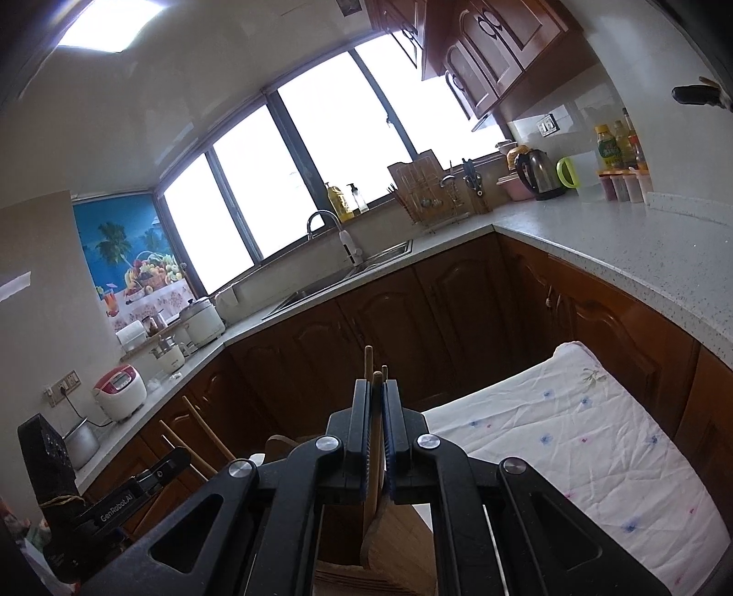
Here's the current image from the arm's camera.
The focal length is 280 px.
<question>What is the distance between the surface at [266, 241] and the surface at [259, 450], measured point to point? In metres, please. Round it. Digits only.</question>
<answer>1.4</answer>
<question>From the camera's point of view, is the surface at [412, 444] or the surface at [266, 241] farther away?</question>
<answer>surface at [266, 241]</answer>
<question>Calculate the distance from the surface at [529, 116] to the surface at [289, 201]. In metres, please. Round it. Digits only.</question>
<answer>1.6</answer>
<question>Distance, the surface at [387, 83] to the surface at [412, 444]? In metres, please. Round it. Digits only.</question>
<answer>2.0</answer>
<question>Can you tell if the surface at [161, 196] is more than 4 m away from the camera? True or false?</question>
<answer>false</answer>
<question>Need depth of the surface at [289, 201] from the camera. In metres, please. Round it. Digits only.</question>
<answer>1.8</answer>
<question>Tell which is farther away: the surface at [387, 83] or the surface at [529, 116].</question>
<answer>surface at [387, 83]</answer>
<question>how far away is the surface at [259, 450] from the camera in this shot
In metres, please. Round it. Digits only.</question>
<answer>1.3</answer>
